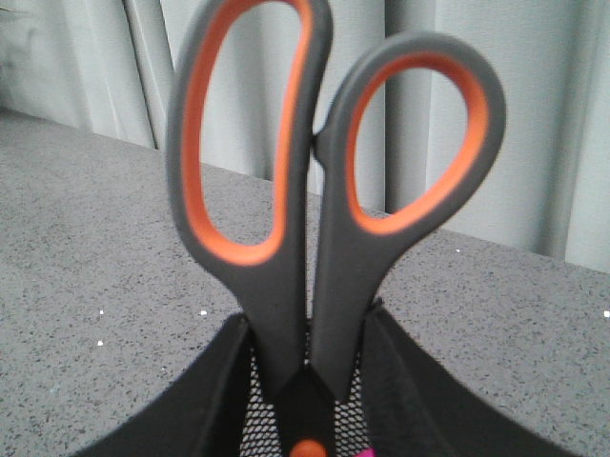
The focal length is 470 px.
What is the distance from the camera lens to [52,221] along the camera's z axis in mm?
452

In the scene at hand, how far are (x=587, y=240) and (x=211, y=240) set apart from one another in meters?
0.36

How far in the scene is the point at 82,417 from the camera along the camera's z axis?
0.825 feet

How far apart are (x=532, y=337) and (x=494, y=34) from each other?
0.694 feet

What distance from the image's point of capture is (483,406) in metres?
0.07

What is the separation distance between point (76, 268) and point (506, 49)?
0.37 meters

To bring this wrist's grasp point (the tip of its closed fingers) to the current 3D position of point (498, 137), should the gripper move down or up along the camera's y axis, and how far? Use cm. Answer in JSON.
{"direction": "up", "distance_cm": 4.8}

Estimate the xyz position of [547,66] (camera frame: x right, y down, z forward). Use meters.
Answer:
(0.174, -0.111, 0.342)

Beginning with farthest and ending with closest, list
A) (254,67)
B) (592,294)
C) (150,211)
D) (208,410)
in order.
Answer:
(254,67) > (150,211) > (592,294) > (208,410)

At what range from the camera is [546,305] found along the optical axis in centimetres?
32.7

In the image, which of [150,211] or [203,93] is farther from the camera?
[150,211]

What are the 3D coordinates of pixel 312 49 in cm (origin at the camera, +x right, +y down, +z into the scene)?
(0.1, -3.1, 8.7)

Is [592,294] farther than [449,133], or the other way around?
[449,133]

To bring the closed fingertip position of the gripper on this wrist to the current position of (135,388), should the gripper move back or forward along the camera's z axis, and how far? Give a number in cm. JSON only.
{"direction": "forward", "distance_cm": 15.1}

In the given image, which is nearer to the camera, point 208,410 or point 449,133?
point 208,410

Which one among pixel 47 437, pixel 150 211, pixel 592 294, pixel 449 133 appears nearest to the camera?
pixel 47 437

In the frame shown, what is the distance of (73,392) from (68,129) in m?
0.56

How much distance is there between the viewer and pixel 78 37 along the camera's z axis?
2.035 feet

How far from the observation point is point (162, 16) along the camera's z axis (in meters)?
0.52

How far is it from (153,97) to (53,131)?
0.22m

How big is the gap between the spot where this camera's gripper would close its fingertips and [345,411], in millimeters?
89

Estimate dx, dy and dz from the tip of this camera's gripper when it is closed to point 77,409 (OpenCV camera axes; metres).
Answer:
(-0.126, 0.072, 0.139)

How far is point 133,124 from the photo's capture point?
0.63 metres

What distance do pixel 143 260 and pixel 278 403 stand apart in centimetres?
30.9

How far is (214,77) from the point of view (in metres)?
0.51

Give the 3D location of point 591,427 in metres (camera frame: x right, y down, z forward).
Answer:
(0.144, 0.107, 0.239)

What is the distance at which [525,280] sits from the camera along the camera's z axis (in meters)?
0.35
